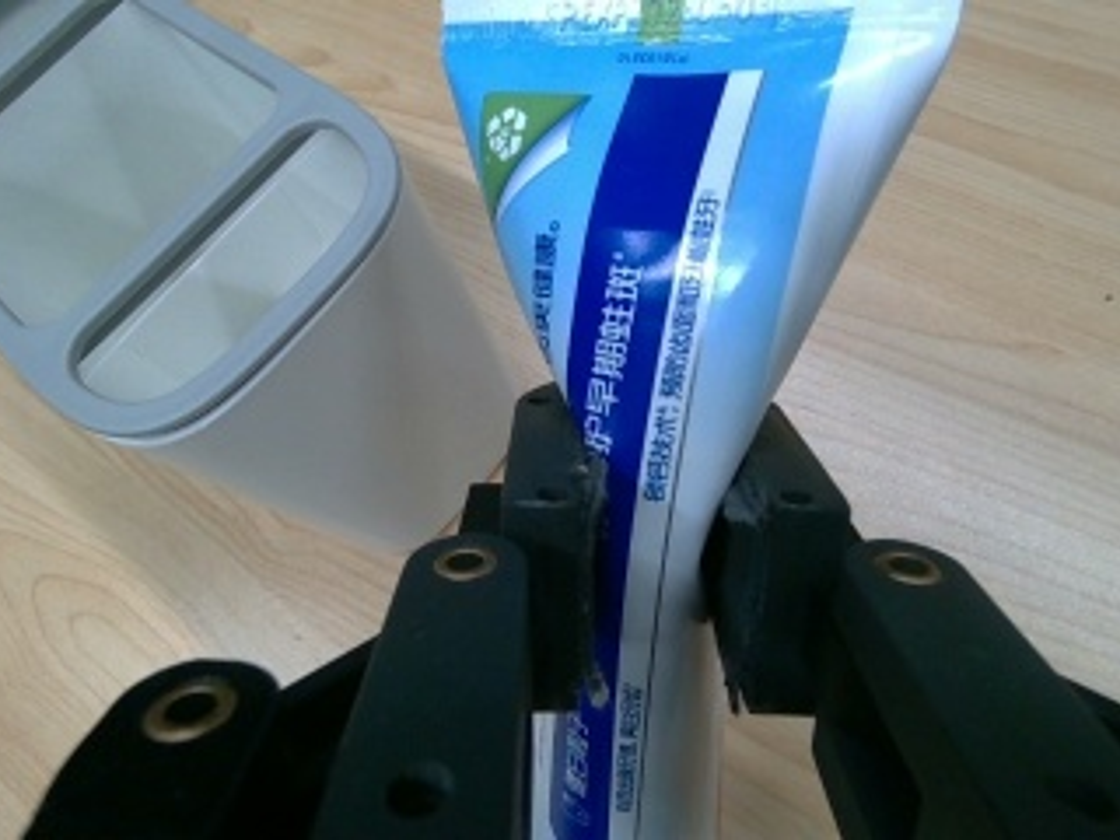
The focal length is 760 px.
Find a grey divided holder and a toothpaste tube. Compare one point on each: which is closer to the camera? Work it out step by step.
Grey divided holder: at (33, 187), depth ≈ 17.3 cm
Toothpaste tube: at (687, 127), depth ≈ 7.0 cm
Depths: 7.0 < 17.3
Closer: toothpaste tube
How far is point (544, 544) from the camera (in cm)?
7.5
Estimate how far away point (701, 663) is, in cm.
8.9
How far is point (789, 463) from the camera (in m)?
0.083
